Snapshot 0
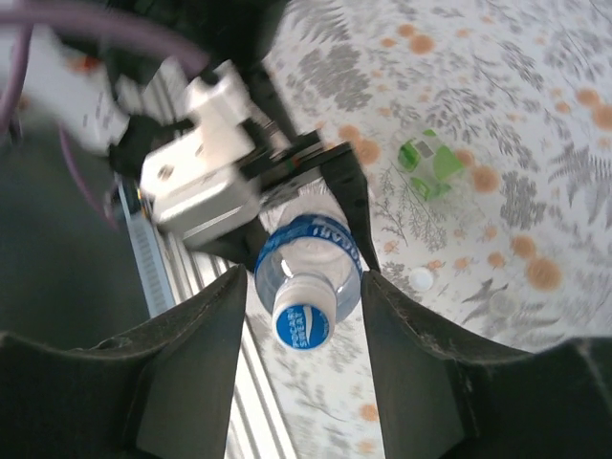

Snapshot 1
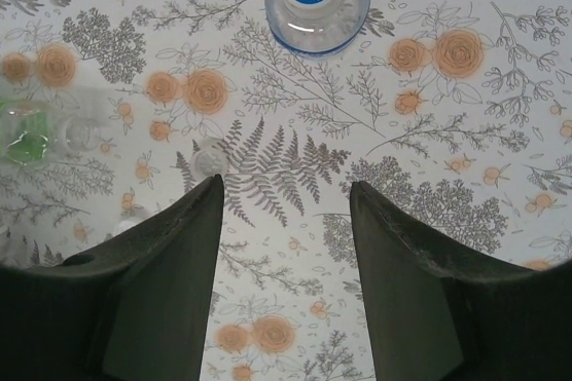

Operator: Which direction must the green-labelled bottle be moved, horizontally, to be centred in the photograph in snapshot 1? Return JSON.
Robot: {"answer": "right"}
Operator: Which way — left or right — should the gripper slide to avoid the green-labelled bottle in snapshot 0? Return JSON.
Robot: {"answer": "left"}
